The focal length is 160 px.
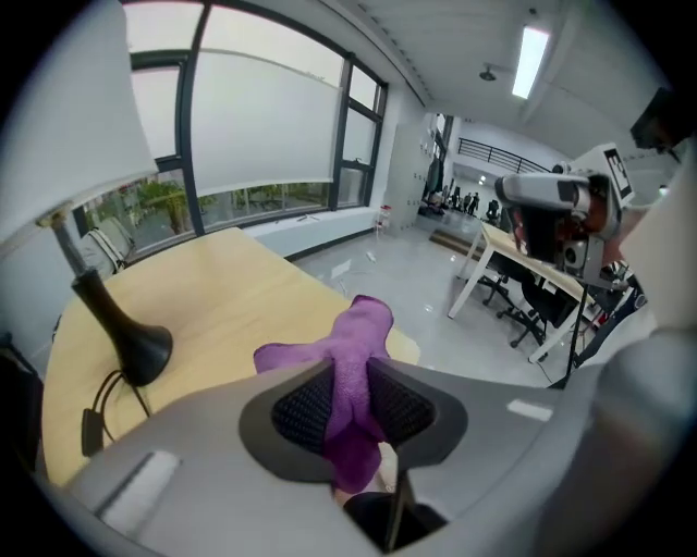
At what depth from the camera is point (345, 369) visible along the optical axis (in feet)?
0.315

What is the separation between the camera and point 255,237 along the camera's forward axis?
1.277m

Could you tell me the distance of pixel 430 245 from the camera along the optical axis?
2771 millimetres

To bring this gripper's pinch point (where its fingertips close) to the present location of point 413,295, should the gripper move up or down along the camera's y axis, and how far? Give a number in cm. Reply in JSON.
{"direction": "down", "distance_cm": 11.1}

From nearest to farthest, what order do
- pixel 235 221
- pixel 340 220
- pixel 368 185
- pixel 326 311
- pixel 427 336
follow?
pixel 326 311
pixel 427 336
pixel 235 221
pixel 340 220
pixel 368 185

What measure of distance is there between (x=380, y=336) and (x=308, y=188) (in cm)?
221.3

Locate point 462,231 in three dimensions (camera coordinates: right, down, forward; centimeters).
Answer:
(255.0, -106.1, 316.7)

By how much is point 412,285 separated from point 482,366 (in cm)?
98.6

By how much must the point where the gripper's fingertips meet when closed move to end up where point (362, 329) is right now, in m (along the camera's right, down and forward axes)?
(0.002, -0.016, 0.007)

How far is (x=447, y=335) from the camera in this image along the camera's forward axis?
1.154m

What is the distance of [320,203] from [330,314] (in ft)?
7.473

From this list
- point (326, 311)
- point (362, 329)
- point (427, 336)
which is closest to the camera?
point (362, 329)

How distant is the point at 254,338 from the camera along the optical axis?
0.190 metres

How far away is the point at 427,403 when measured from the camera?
0.062 m

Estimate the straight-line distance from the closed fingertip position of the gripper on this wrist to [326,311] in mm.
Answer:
140

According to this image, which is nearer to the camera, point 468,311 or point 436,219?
point 468,311

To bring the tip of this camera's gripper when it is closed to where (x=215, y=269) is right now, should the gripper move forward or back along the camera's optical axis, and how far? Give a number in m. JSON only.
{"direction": "forward", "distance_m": 0.177}

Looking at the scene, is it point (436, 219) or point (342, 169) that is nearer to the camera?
point (342, 169)

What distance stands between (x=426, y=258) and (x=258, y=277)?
94.19 inches

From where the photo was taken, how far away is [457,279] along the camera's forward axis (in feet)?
6.281

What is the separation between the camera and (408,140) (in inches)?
76.87

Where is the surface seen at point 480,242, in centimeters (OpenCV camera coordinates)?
(272.7, -75.2, 280.1)

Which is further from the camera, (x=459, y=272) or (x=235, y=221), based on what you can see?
(x=459, y=272)

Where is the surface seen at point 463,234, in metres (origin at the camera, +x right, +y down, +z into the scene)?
(2.441, -0.937, 3.005)

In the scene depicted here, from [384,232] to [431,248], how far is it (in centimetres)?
86.9

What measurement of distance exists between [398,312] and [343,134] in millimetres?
2214

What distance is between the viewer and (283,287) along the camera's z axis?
27.4 centimetres
